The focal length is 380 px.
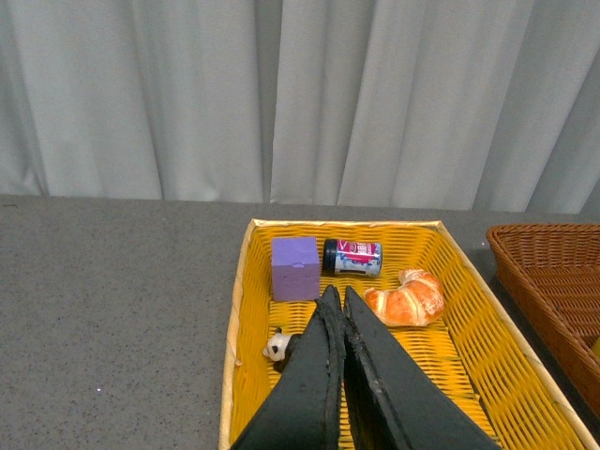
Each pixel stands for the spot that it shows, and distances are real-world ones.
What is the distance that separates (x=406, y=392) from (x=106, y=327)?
0.451 m

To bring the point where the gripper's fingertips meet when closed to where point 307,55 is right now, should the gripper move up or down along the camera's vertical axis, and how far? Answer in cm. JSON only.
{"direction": "up", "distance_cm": 26.9}

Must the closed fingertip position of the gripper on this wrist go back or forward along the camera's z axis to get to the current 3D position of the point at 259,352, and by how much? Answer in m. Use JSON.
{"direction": "forward", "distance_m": 0.284}

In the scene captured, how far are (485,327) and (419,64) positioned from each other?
398mm

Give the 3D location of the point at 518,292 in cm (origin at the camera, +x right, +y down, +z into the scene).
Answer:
(28.0, 7.8, 47.4)

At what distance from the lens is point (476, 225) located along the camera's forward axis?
0.676 meters

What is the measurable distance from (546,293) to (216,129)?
544 mm

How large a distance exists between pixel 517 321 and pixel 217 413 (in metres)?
0.386

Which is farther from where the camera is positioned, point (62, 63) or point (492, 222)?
point (492, 222)

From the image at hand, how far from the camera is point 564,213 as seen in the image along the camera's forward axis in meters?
0.739

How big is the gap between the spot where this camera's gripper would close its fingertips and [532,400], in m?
0.330

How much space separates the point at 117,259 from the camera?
0.538 meters

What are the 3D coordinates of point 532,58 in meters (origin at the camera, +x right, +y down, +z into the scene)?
(0.372, -0.275, 0.591)

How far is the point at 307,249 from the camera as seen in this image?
0.464 metres

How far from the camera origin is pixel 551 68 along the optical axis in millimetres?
591

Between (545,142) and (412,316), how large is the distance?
0.454 meters

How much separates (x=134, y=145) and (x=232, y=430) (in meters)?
0.506

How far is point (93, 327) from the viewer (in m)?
0.432

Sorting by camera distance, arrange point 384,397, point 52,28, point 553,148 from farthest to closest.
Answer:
point 553,148 → point 52,28 → point 384,397

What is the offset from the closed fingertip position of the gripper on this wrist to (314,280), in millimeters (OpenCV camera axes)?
(8, 43, 356)

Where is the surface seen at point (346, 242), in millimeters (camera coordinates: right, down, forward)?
(64, 16, 511)

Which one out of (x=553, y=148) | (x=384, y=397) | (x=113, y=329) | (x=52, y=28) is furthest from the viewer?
(x=553, y=148)

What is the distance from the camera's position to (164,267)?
52.7 cm

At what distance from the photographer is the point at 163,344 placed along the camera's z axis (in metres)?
0.418

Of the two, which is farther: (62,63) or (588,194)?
(588,194)

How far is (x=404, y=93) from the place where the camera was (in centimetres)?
57.8

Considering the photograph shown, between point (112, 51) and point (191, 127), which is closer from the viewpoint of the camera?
point (112, 51)
